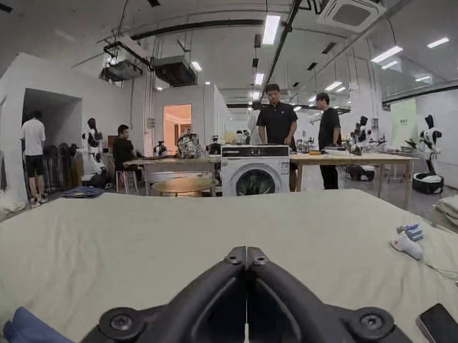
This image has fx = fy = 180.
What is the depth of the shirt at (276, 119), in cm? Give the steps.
True size ≈ 55.6 cm
Edge pixels: (267, 137), (285, 103)
Size in the image = √((285 - 267)² + (137 - 103)²) = 38 px
Distance from the camera = focal length · true size / size in the image = 180 · 55.6 / 38 = 263.4 cm
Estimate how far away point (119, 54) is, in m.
3.998
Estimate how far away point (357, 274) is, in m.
0.342
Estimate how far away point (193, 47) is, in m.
6.291
